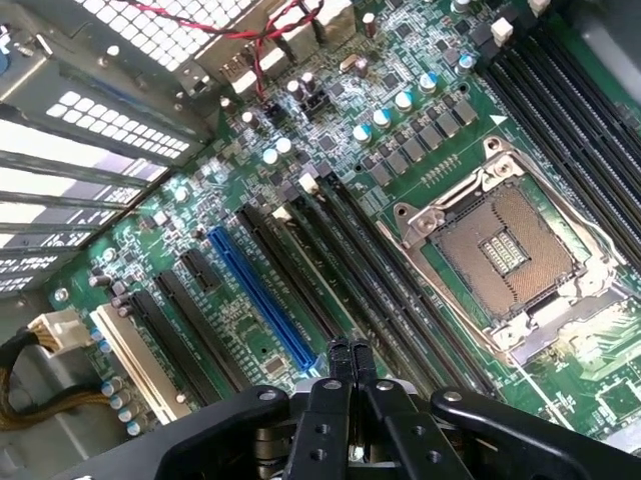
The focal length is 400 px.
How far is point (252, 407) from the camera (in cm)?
9.6
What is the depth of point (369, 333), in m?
0.207
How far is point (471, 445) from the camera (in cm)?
9.7
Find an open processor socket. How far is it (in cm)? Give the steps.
Pixel: (501, 254)
Edges: (454, 187), (572, 324)
Size in pixels = sqrt((572 - 454)**2 + (324 - 187)**2) = 181 px
Physical size ~ 8.5 cm
Distance = focal length * physical size / size in pixels = 400 * 8.5 / 181 = 18.8 cm
